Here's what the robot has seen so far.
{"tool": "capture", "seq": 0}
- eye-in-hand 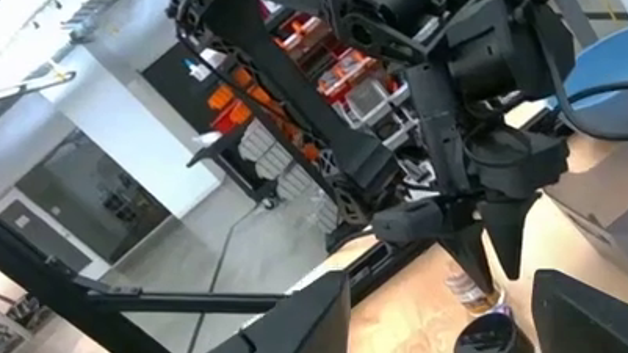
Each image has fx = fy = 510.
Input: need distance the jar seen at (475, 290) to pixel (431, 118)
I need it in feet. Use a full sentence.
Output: A string stretched from the jar seen at (475, 290) to pixel (431, 118) would measure 0.6 feet.
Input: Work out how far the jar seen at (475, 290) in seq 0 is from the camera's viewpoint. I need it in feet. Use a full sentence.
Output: From the lens, the jar seen at (475, 290) in seq 0 is about 1.5 feet away.
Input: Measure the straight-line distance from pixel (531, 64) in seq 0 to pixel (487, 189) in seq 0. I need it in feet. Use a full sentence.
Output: The estimated distance from pixel (487, 189) in seq 0 to pixel (531, 64) in seq 0 is 0.3 feet.
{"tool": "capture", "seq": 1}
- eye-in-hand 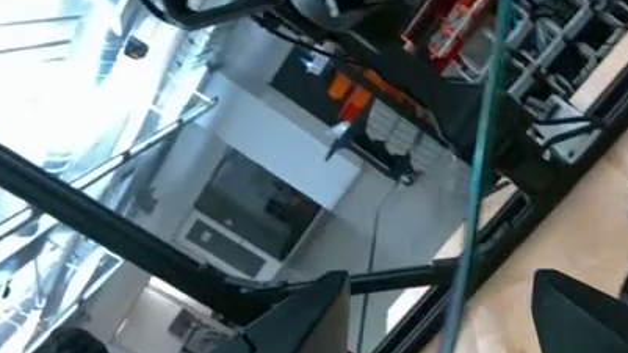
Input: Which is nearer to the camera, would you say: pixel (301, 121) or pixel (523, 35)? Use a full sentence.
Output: Looking at pixel (301, 121) and pixel (523, 35), what sits nearer the lens is pixel (523, 35).
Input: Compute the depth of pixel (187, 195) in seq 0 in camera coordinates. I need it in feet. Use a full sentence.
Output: From the lens, pixel (187, 195) in seq 0 is about 17.3 feet away.
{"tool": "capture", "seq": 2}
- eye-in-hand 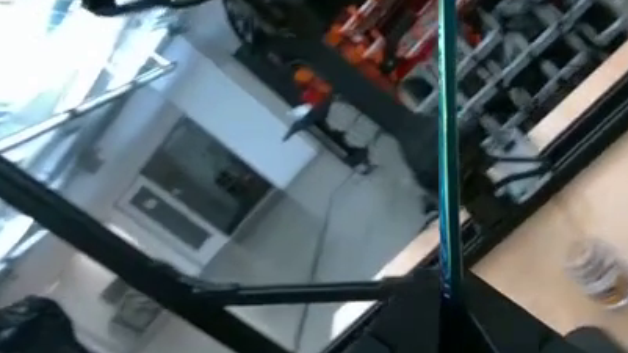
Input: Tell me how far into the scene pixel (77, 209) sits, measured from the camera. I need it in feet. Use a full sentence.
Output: From where the picture was taken, pixel (77, 209) is about 2.2 feet away.
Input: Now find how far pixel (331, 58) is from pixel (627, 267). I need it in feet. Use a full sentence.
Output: Measured point to point, pixel (627, 267) and pixel (331, 58) are 1.3 feet apart.
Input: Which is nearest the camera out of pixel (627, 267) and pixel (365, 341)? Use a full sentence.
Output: Comparing pixel (627, 267) with pixel (365, 341), the nearer to the camera is pixel (365, 341).
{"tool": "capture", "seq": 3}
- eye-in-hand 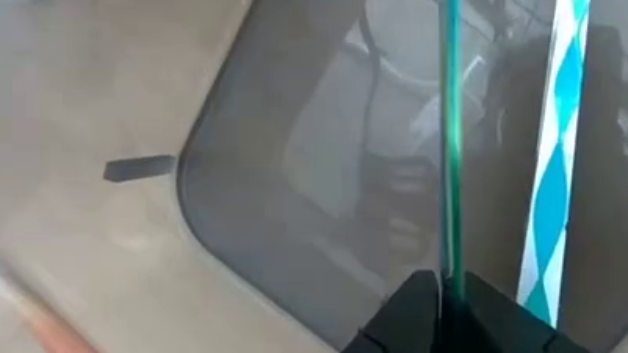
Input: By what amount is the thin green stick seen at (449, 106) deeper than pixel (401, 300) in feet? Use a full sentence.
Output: The depth offset of the thin green stick seen at (449, 106) relative to pixel (401, 300) is 0.1 feet.
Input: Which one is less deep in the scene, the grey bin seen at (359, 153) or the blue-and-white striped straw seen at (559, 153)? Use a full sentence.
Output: Checking the grey bin seen at (359, 153) against the blue-and-white striped straw seen at (559, 153), the one with less depth is the blue-and-white striped straw.
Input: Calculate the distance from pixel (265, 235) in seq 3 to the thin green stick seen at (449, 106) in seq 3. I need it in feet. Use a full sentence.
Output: Taking depth into account, pixel (265, 235) in seq 3 and the thin green stick seen at (449, 106) in seq 3 are 0.2 feet apart.
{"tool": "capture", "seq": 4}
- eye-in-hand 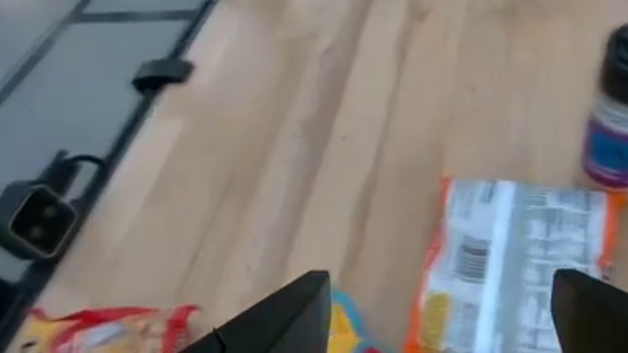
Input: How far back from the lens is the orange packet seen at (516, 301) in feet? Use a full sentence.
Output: The distance between the lens and the orange packet seen at (516, 301) is 0.8 feet.
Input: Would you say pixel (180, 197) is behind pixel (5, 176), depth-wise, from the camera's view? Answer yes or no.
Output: no
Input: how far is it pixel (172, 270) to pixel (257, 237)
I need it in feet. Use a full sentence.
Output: The vector from pixel (172, 270) to pixel (257, 237) has a length of 0.2 feet.
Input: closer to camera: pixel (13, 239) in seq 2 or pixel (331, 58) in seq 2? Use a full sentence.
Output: Between pixel (13, 239) in seq 2 and pixel (331, 58) in seq 2, the one more in the foreground is pixel (331, 58) in seq 2.
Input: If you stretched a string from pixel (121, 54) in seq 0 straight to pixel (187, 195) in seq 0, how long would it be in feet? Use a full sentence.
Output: In the real scene, pixel (121, 54) in seq 0 and pixel (187, 195) in seq 0 are separated by 4.7 feet, point to point.
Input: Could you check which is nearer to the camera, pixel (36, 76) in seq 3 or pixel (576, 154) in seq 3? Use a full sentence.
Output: Weighing pixel (36, 76) in seq 3 against pixel (576, 154) in seq 3 for camera distance, the nearer is pixel (576, 154) in seq 3.
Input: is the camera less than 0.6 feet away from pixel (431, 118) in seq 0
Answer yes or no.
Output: no
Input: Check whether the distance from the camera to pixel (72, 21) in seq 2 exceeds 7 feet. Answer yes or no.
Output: yes
